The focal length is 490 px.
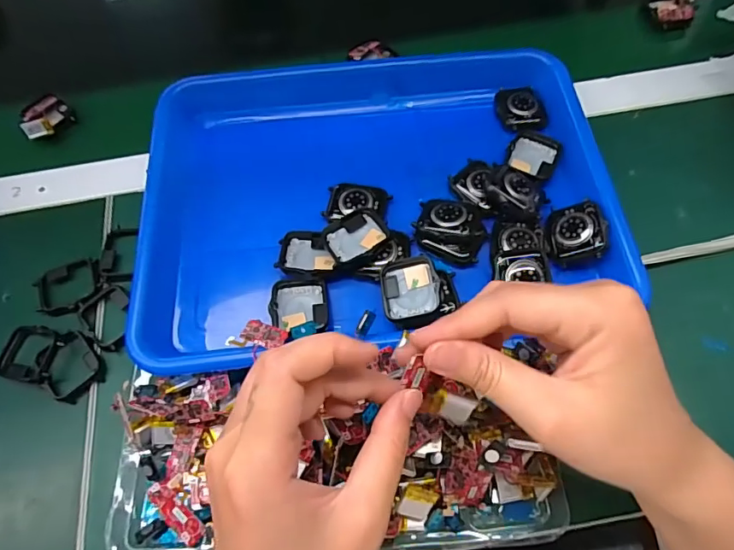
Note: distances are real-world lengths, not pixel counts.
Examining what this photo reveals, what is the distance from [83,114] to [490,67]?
1.729m

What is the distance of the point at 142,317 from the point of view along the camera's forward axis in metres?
0.313

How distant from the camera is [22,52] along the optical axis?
1423mm

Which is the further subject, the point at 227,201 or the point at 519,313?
the point at 227,201

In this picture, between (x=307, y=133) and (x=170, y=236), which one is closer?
(x=170, y=236)

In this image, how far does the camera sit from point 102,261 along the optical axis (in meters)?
0.364

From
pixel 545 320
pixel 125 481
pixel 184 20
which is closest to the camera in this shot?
pixel 545 320

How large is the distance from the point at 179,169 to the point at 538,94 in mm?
287

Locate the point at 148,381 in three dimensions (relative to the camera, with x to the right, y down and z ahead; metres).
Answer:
(-0.142, 0.069, 0.319)

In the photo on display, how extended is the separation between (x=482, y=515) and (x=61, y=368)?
0.294m

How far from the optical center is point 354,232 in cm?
34.3

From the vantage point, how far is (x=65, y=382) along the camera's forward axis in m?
0.338

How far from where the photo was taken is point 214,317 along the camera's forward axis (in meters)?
0.347

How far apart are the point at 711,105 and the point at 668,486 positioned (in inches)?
13.00

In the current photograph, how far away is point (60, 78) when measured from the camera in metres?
1.559

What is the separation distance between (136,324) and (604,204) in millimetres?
318

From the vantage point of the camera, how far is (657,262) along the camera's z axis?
35.7 cm

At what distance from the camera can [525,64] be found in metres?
0.399

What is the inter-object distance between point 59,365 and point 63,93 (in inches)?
63.13

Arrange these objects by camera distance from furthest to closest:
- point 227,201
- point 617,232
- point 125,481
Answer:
point 227,201 → point 617,232 → point 125,481

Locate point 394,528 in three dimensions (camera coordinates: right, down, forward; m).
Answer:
(0.015, 0.138, 0.267)

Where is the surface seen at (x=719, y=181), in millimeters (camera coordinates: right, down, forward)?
(269, -72, 375)

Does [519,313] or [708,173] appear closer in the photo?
[519,313]
